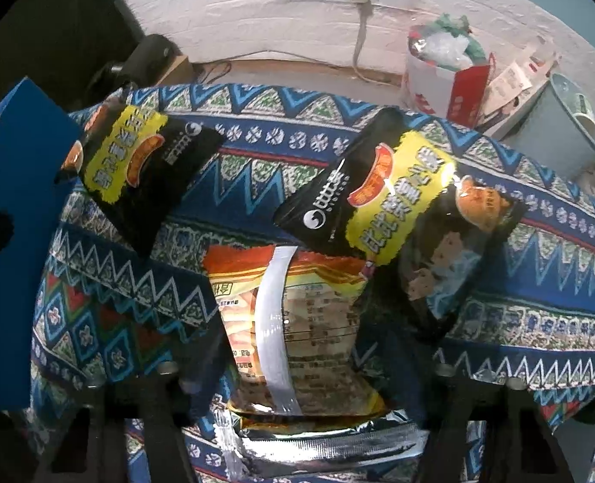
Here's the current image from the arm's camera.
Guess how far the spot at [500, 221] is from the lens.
About 9.4 cm.
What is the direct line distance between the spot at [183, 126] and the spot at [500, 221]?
It's about 17.6 cm.
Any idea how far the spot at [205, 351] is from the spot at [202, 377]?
Around 1.1 cm, point to point.
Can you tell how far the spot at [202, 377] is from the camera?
It's about 7.0 cm away.
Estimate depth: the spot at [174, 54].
That's 64.9 cm.
